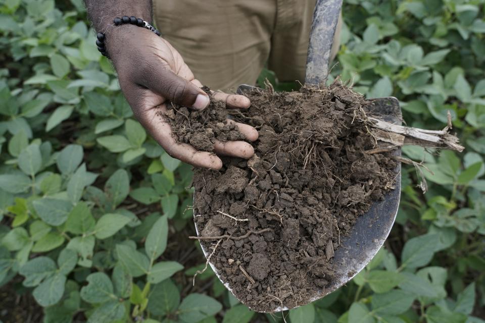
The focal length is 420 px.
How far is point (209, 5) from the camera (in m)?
0.576
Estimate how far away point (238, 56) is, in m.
0.656
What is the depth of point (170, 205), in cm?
62.6
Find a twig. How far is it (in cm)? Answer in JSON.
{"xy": [415, 136], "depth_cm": 47.2}
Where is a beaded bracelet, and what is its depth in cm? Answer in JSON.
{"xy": [119, 23], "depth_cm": 50.0}
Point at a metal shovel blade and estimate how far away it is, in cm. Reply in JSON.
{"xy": [363, 226], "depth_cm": 46.5}
